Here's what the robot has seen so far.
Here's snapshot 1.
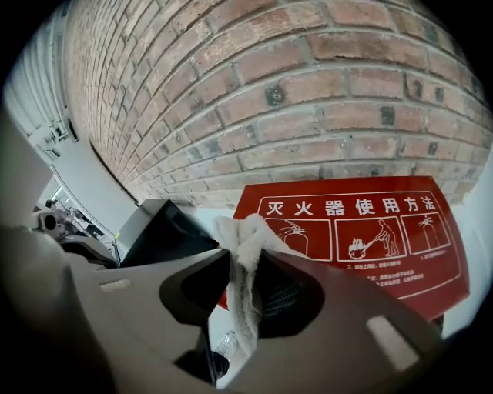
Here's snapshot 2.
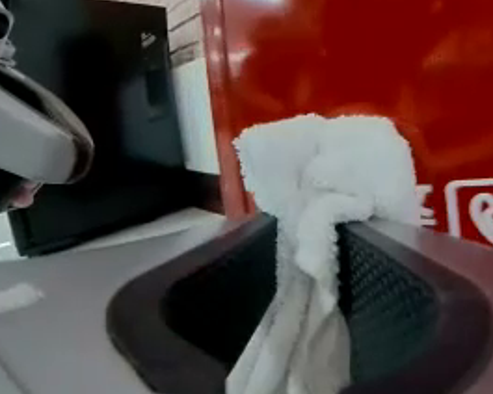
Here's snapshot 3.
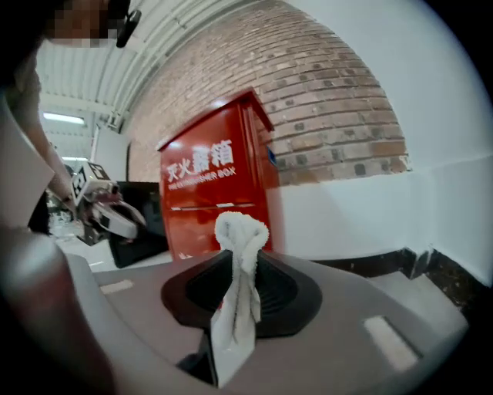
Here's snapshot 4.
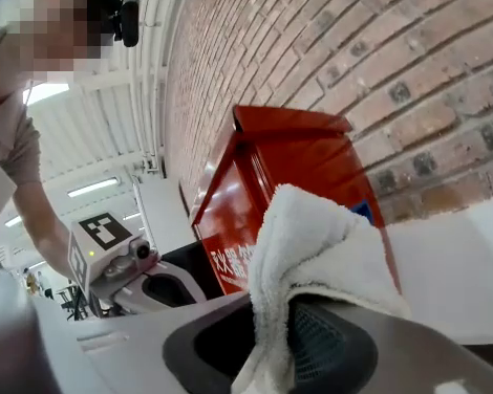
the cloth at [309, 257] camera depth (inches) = 3
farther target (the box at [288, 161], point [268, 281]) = box at [288, 161]
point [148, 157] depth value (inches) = 129
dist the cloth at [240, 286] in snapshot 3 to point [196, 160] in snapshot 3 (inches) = 10
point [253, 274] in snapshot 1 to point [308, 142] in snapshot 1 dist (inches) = 9
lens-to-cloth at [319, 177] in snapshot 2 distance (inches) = 4
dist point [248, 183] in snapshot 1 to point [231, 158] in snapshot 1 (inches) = 4
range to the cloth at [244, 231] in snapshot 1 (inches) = 4
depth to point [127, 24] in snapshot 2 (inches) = 21
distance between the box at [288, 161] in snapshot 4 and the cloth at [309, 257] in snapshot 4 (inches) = 3
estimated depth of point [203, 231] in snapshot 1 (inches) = 26
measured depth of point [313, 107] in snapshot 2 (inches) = 5
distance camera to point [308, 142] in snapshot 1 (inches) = 8
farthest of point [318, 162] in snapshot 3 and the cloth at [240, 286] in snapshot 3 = point [318, 162] in snapshot 3
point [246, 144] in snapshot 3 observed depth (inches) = 8
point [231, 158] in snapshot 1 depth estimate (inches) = 12
